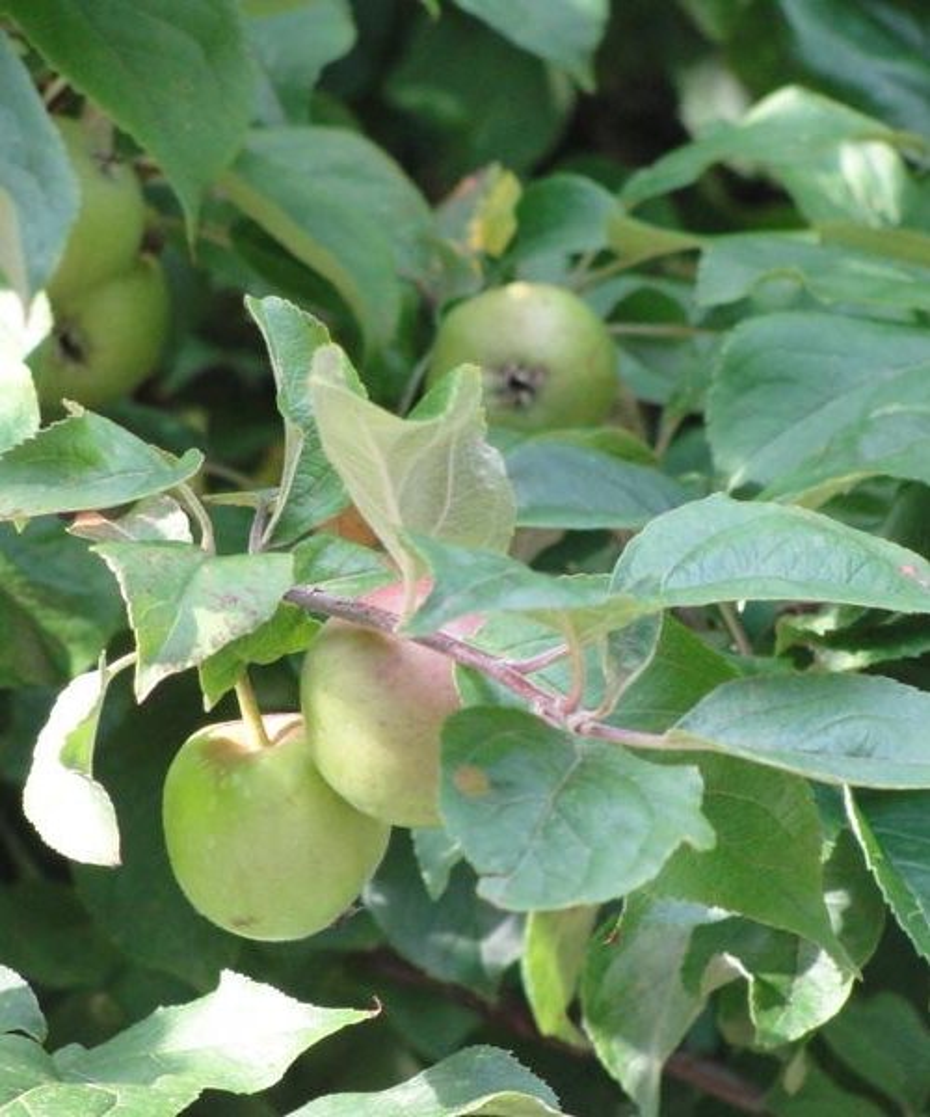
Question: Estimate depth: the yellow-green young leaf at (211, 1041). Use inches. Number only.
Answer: 35.1

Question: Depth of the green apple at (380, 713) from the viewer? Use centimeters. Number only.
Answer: 82.9

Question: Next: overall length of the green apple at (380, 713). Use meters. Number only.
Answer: 0.058

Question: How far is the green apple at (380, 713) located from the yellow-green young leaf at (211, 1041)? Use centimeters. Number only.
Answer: 12.0

